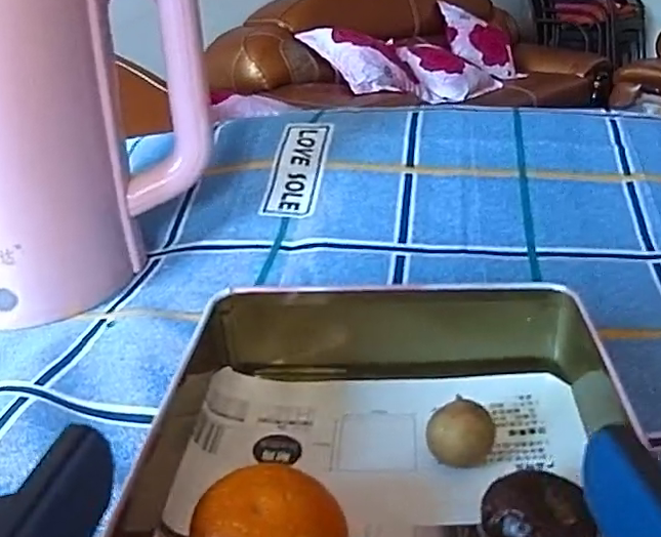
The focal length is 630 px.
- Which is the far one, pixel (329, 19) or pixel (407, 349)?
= pixel (329, 19)
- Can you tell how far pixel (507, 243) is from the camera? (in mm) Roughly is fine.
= 368
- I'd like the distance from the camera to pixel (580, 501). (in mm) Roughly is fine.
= 170
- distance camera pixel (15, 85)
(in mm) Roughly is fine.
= 285
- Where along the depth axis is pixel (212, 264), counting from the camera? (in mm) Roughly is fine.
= 375
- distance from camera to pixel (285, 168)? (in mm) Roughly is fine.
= 438
